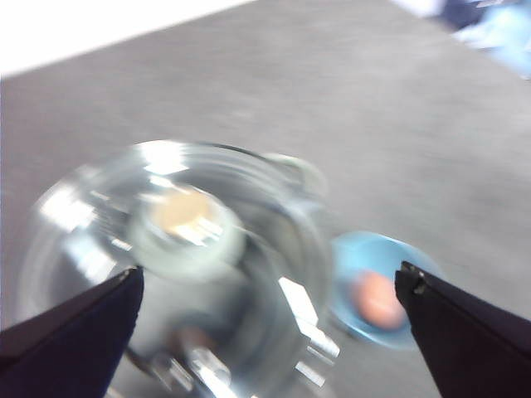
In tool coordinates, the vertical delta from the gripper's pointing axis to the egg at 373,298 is 0.160 metres down.
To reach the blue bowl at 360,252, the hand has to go right.
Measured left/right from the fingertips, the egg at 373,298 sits 0.105 metres to the right.
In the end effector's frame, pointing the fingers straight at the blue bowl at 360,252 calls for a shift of 0.100 metres to the right and 0.133 metres down.
